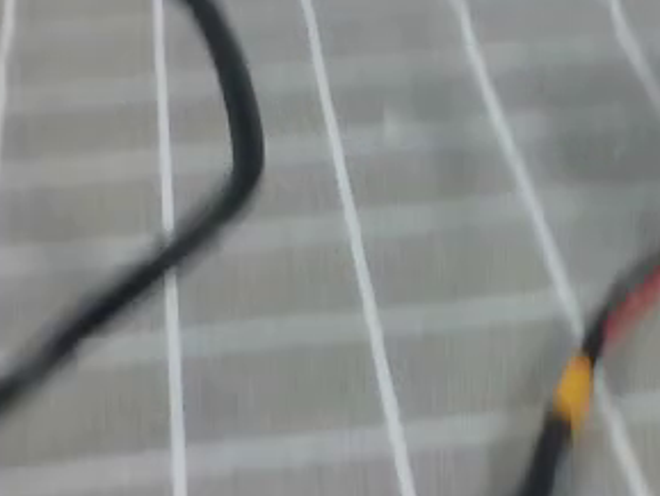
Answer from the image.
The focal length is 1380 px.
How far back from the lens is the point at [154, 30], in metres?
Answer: 0.455m.
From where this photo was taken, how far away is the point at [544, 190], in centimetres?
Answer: 37.7cm.
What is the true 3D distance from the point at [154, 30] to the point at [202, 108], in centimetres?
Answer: 5.1cm.
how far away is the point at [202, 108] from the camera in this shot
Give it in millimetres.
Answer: 417mm.
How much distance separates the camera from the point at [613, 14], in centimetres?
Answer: 45.0cm.
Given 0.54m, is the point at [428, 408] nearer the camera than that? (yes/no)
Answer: Yes.
